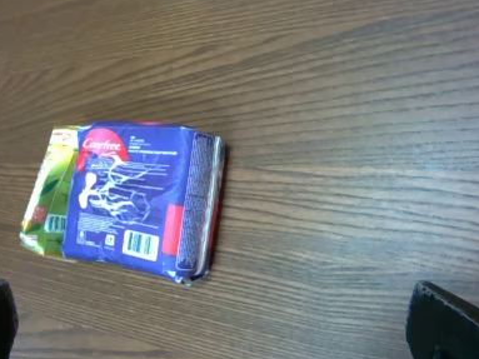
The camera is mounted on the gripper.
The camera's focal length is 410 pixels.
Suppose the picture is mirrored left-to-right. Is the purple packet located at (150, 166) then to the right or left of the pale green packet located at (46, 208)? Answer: left
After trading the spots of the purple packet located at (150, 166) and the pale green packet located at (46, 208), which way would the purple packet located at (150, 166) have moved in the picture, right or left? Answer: left
